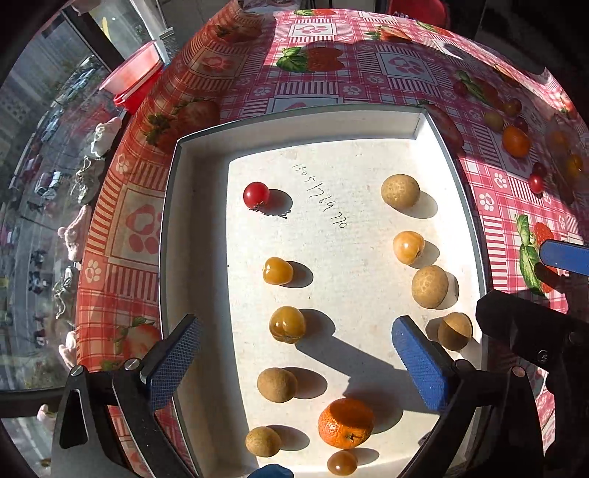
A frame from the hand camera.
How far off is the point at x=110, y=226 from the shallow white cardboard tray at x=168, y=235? 64mm.
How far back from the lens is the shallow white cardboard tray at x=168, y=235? 146mm.
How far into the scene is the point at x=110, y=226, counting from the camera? 142mm.
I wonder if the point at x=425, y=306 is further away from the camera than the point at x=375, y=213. No.
